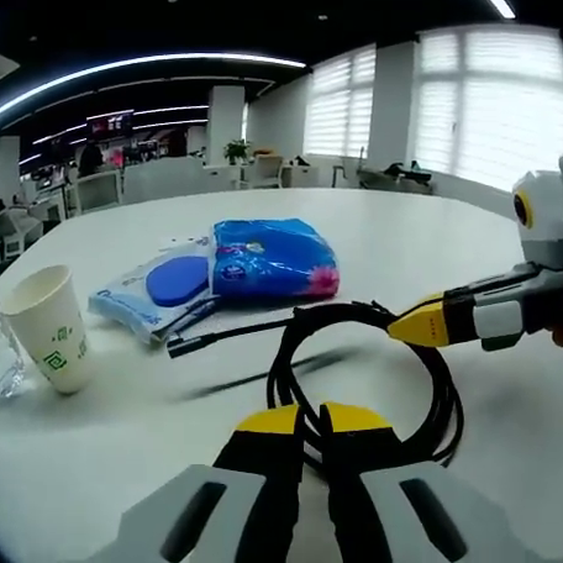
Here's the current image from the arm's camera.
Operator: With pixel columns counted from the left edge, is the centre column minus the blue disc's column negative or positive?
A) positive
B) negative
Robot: A
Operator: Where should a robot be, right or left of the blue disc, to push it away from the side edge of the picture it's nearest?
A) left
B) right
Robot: A
